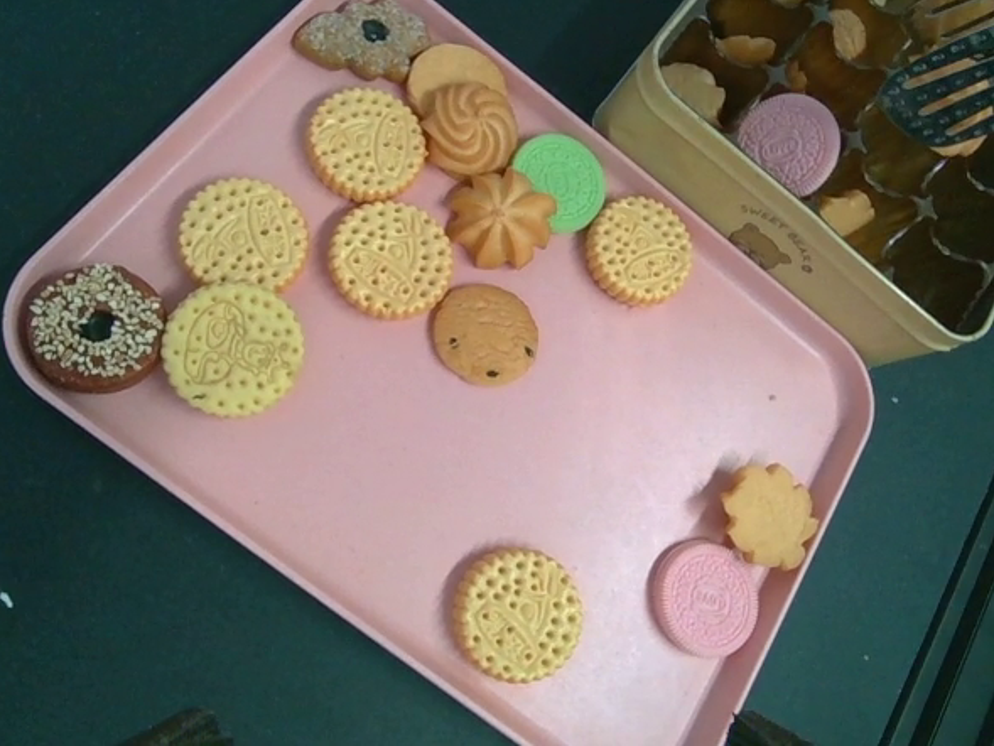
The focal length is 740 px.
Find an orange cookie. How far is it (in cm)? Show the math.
Position in the image: (773, 525)
Opposite edges: (770, 464), (770, 566)
Span in the image = 566 - 464 = 102 px
Actual span: about 4.1 cm
Distance from the camera = focal length * actual span / span in the image = 740 * 4.1 / 102 = 29.7 cm
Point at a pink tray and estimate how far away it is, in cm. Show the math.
Position in the image: (405, 468)
Opposite edges: (157, 139), (788, 603)
Span in the image = sqrt((788 - 157)^2 + (603 - 139)^2) = 783 px
Actual span: about 30.7 cm
Distance from the camera = focal length * actual span / span in the image = 740 * 30.7 / 783 = 29.0 cm
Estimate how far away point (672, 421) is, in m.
0.31
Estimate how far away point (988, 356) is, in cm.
37.3
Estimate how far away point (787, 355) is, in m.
0.34
